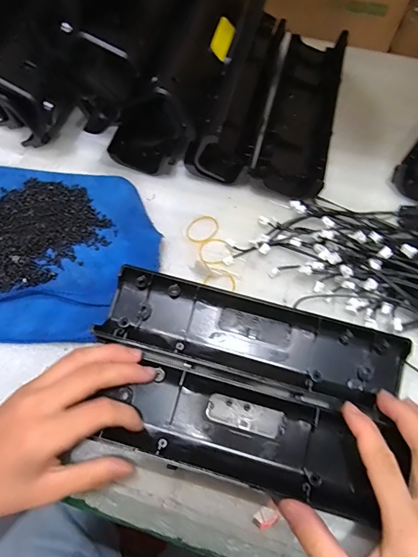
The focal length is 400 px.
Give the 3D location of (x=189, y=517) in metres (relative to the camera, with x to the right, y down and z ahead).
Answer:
(-0.014, 0.171, 0.284)

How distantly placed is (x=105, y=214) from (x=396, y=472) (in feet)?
1.037

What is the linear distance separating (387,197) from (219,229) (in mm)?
177

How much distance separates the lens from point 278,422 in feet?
1.014

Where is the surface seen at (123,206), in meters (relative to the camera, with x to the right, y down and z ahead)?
(-0.082, -0.069, 0.382)

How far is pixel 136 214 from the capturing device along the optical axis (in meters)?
0.375

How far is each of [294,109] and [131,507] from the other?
0.428m

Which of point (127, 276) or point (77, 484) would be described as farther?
point (127, 276)

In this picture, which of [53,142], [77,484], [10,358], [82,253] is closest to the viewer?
[77,484]

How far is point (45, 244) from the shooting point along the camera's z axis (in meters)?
0.369

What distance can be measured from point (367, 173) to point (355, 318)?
0.170m

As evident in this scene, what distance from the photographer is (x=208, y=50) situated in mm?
395

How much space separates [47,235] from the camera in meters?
0.371

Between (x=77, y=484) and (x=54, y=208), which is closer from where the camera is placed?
(x=77, y=484)

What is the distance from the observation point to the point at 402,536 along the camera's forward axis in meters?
0.222

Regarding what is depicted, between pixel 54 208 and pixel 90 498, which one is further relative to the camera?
pixel 54 208

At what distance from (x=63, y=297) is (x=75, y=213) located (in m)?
0.091

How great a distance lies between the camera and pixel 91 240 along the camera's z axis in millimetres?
377

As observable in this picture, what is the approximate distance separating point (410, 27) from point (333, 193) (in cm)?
76.3

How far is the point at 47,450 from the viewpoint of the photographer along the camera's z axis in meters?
0.249

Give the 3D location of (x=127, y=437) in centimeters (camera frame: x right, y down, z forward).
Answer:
(-6.2, 12.1, 30.1)

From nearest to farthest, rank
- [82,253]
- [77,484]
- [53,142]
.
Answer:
1. [77,484]
2. [82,253]
3. [53,142]

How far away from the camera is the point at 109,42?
1.015 feet
